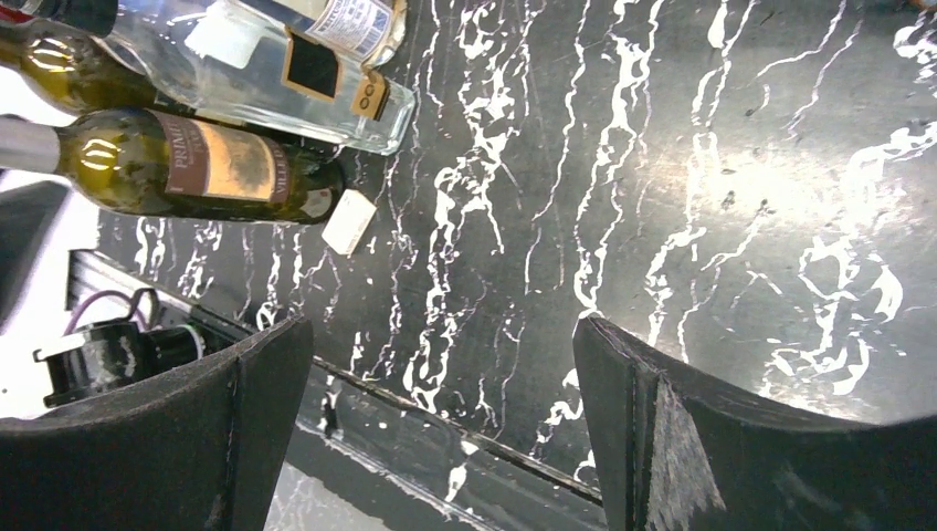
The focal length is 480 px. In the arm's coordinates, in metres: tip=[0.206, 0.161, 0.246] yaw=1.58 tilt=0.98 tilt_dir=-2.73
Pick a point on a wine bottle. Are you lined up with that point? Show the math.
Wine bottle: at (154, 163)
Going straight down, the gripper lands at: (612, 292)
Error right in the image ≈ -0.256 m
Error up in the image ≈ 0.088 m
Image right, in the arm's axes = (cos(yaw), sin(yaw)) = (cos(1.58), sin(1.58)) = (-0.009, 1.000)
Image up, in the arm's axes = (-sin(yaw), cos(yaw)) = (-1.000, -0.009)
Move = error right × image right + error up × image up = -0.256 × (-0.009, 1.000) + 0.088 × (-1.000, -0.009) = (-0.086, -0.257) m
New position = tip + move = (0.206, 0.161) + (-0.086, -0.257) = (0.120, -0.096) m
Length of the move = √((-0.086)² + (-0.257)²) = 0.271 m
Lined up (within 0.02 m)? 0.271 ≥ 0.02, so no
